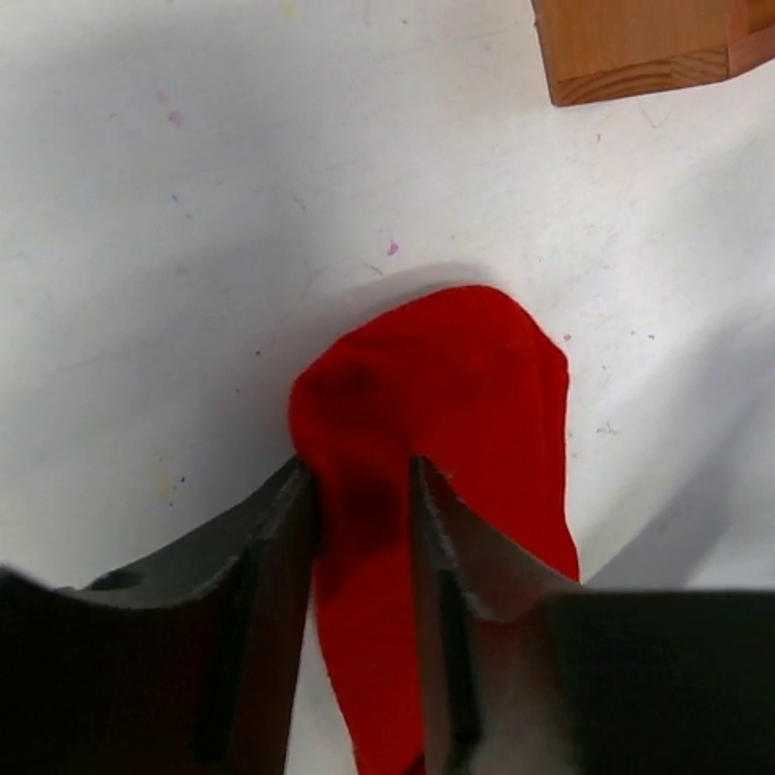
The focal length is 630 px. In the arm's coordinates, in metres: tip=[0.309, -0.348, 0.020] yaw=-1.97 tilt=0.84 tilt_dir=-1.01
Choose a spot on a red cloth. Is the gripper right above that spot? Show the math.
Red cloth: pixel (451, 378)
Where the gripper would land: (361, 466)
Error right in the image ~ 0.026 m
Error up in the image ~ 0.018 m
Image right, in the arm's axes = (cos(yaw), sin(yaw)) = (cos(-1.97), sin(-1.97)) = (-0.389, -0.921)
Image up, in the arm's axes = (-sin(yaw), cos(yaw)) = (0.921, -0.389)
Move = error right * image right + error up * image up = 0.026 * (-0.389, -0.921) + 0.018 * (0.921, -0.389) = (0.006, -0.031) m
Goal = tip + move = (0.309, -0.348) + (0.006, -0.031) = (0.315, -0.379) m
Length of the move = sqrt(0.006**2 + (-0.031)**2) = 0.032 m
Lined up (within 0.02 m)? 0.032 >= 0.02, so no
